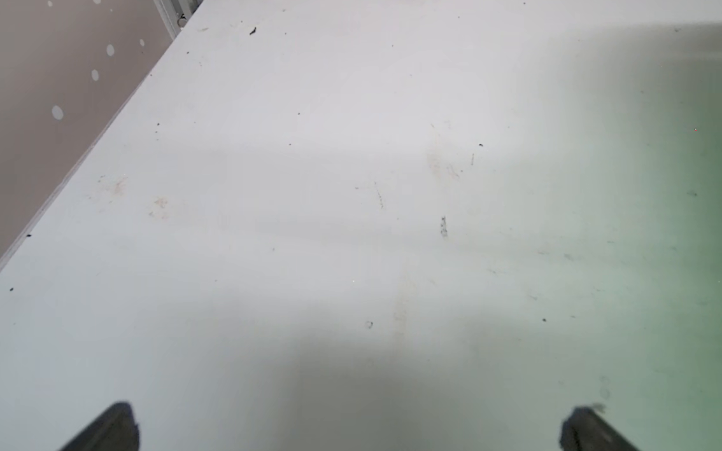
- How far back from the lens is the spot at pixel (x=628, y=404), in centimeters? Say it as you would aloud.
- Sixteen centimetres.
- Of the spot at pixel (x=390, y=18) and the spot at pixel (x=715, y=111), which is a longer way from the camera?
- The spot at pixel (x=390, y=18).
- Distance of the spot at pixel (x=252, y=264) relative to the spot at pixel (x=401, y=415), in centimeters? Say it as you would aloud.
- Ten centimetres.
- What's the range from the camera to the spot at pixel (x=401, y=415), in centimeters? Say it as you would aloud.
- Seventeen centimetres.
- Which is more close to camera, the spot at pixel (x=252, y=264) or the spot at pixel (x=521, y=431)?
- The spot at pixel (x=521, y=431).
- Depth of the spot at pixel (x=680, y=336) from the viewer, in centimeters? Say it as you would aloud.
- Eighteen centimetres.
